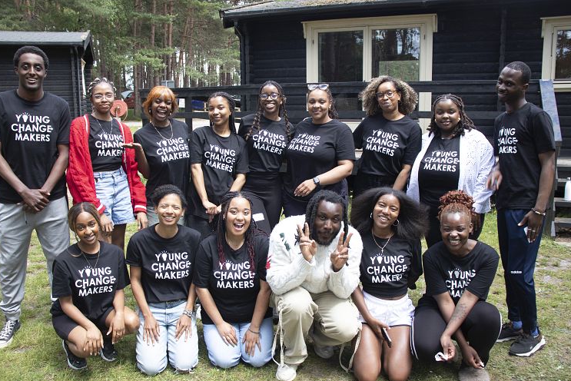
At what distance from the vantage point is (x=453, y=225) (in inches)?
123

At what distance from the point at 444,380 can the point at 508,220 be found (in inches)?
45.6

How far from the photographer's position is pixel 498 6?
27.9 feet

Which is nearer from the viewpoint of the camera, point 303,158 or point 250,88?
point 303,158

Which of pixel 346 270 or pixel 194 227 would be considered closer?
pixel 346 270

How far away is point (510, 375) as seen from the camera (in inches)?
122

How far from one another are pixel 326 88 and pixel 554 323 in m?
2.57

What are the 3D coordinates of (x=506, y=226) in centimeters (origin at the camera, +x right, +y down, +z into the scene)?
(153, 25, 340)

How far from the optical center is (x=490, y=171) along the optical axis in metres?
3.50

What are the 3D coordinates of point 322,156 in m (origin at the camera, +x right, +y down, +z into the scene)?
(0.28, -0.26, 3.70)

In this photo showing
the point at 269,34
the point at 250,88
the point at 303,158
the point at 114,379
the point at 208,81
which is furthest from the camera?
the point at 208,81

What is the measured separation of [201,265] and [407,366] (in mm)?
1474

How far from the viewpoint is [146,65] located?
3161 cm

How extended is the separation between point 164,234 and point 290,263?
36.4 inches

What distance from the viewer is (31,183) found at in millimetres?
3445

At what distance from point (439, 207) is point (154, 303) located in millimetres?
2078

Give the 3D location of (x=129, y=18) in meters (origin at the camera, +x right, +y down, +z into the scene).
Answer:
(-9.25, -10.23, 29.00)

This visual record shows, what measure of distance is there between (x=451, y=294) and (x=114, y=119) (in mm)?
2768

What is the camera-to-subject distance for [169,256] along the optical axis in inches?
132

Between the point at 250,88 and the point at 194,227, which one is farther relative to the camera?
the point at 250,88

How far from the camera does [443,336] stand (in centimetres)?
303

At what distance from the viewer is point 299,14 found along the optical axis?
9.40m

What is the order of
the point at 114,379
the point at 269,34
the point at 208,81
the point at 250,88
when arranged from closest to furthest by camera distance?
1. the point at 114,379
2. the point at 250,88
3. the point at 269,34
4. the point at 208,81
